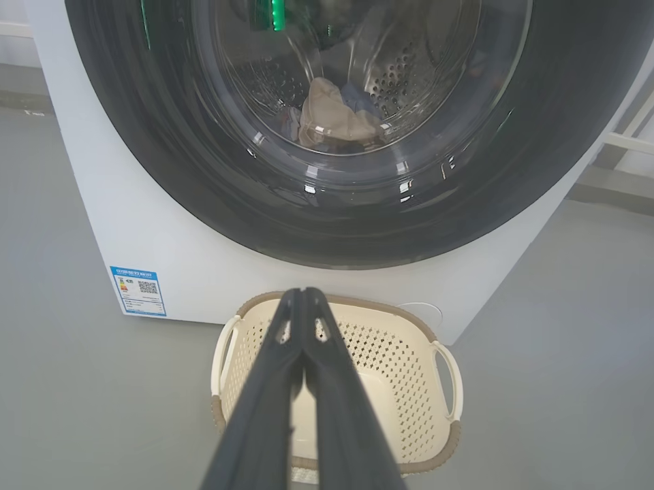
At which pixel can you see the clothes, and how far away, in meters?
(334, 123), 0.445 meters

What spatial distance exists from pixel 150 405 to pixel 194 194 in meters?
0.32

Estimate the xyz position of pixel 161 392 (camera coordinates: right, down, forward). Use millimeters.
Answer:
(-239, 214, 473)

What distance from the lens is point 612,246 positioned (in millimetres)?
985

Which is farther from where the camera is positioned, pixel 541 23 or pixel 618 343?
pixel 618 343

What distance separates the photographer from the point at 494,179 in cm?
32.8

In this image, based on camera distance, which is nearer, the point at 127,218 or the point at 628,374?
the point at 127,218

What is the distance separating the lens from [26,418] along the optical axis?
1.347 ft

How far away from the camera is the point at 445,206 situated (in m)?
0.35

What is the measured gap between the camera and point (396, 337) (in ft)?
1.66

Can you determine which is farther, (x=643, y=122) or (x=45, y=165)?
(x=643, y=122)

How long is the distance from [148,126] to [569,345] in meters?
0.80

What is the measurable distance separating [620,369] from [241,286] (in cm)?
72.9

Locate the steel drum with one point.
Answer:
[409,67]

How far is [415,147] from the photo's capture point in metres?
0.38

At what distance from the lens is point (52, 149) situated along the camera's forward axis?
2.751 feet

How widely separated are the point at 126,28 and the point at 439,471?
609mm

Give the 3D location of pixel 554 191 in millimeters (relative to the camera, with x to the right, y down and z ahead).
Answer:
(265, -62, 390)

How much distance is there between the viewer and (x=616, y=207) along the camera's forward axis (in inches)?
47.42
